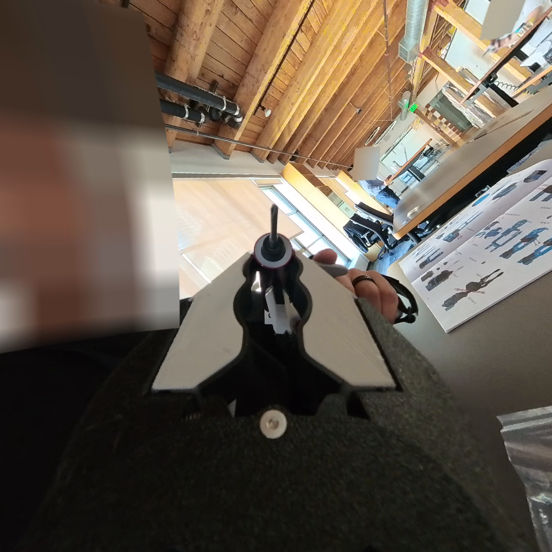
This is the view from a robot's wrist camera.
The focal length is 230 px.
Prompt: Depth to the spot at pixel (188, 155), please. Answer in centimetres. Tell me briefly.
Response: I'd say 315.0 cm.

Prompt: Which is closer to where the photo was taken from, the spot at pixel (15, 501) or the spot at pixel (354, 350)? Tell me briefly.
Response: The spot at pixel (354, 350) sits closer.

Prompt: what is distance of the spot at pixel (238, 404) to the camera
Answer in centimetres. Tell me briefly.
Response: About 28.9 cm.

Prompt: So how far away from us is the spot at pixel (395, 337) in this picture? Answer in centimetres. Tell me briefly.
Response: I'd say 7.7 cm.

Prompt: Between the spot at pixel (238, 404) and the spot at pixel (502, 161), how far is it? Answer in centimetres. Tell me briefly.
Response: Around 114.6 cm, point to point.

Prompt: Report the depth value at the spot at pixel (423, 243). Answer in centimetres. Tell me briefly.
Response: 61.8 cm from the camera.

